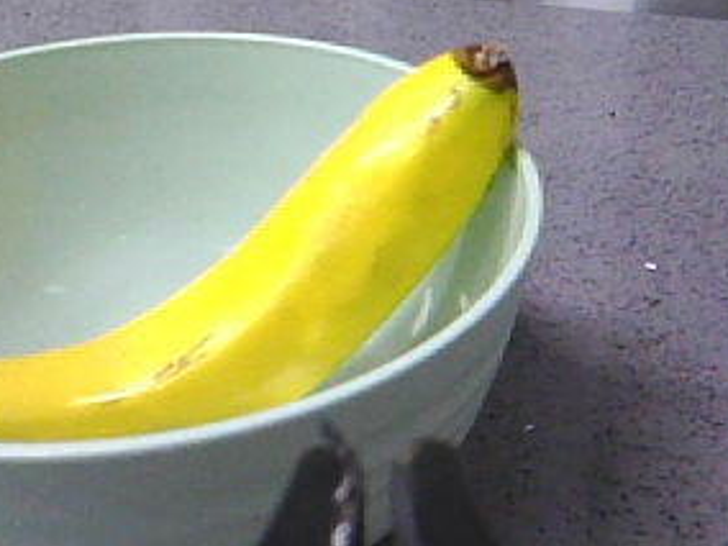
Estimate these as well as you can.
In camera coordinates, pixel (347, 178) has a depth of 310 mm.
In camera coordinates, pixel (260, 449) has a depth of 229 mm.
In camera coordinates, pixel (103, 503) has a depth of 231 mm.
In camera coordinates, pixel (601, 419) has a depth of 374 mm.
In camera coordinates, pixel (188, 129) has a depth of 386 mm.
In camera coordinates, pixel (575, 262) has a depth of 447 mm.
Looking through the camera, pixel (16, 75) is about 369 mm away.
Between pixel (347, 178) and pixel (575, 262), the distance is 159 mm.
